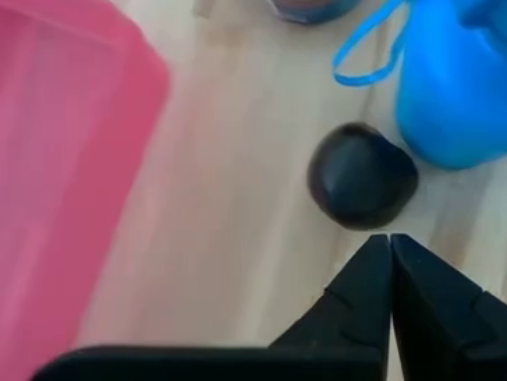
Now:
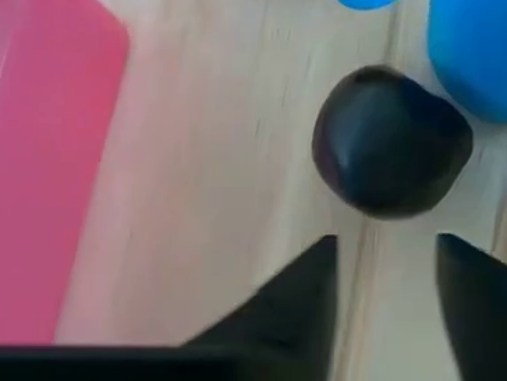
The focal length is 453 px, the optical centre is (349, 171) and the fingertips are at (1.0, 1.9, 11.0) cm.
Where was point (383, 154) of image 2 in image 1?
[357, 186]
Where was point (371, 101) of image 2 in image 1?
[353, 148]
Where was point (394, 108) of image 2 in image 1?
[368, 154]
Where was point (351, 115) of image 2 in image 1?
[339, 156]
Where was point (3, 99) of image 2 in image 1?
[97, 127]
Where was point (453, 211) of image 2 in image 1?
[403, 226]
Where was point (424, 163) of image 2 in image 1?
[384, 194]
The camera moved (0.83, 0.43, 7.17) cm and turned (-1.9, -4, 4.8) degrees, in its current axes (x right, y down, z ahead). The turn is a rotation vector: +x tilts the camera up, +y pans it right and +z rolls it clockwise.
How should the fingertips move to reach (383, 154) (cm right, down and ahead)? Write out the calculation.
Match in image 1: (357, 186)
Lens distortion: small
Corrected for the turn = (357, 186) rotated by (1.9, 4, -4.8) degrees = (389, 169)
Shift in y = 169 - 154 = 15 px
Pixels from centre = 169 - 171 = -2 px
Depth = (focal length * move down - pixels from centre * move ahead) / shift = (453 * 0.43 - (-2) * 7.17) / 15 = (194.79 - (-14.34)) / 15 = 209.13 / 15 = 13.9 cm
Right of the camera = (x - centre x) * depth / focal length = (383 - 349) * 13.9 / 453 = 1.0 cm
Down from the camera = (y - centre y) * depth / focal length = (154 - 171) * 13.9 / 453 = -0.5 cm
From the fingertips = (right, down, depth) - fingertips = (1.0, -0.5, 13.9) - (1.0, 1.9, 11.0) = (0.0, -2.4, 2.9) cm
Is that point where the fingertips would close? no
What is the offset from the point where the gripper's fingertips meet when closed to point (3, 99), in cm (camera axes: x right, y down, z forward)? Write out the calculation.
Match in image 1: (97, 127)
Lens distortion: small
Corrected for the turn = (97, 127) rotated by (1.9, 4, -4.8) degrees = (133, 133)
Shift in x = 133 - 3 = 130 px
Pixels from centre = 133 - 349 = -216 px
Depth = (focal length * move right - pixels from centre * move ahead) / shift = (453 * 0.83 - (-216) * 7.17) / 130 = (375.99 - (-1548.72)) / 130 = 1924.71 / 130 = 14.8 cm
Right of the camera: about -11.5 cm
Down from the camera: about -2.4 cm
From the fingertips = (right, down, depth) - fingertips = (-11.5, -2.4, 14.8) - (1.0, 1.9, 11.0) = (-12.5, -4.3, 3.8) cm
Is that point where the fingertips would close? no
